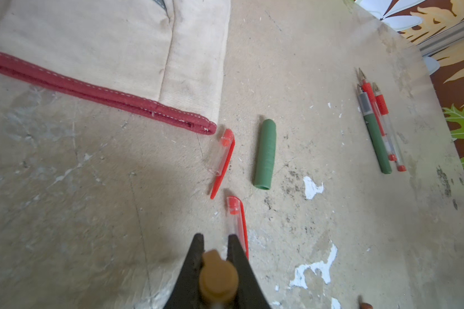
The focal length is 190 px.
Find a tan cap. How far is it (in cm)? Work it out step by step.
Location: (218, 276)
Edge pixels: (199, 276), (238, 279)
Size in the image = √((238 − 199)² + (279 − 276)²) = 39 px
True size ≈ 1.4 cm
Depth = focal length × true size ÷ size in the image = 190 × 1.4 ÷ 39 = 6.8 cm
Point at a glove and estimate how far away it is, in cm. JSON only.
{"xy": [111, 47], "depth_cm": 12.0}
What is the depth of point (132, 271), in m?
0.105
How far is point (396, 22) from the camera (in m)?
0.472
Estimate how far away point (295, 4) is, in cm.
26.0
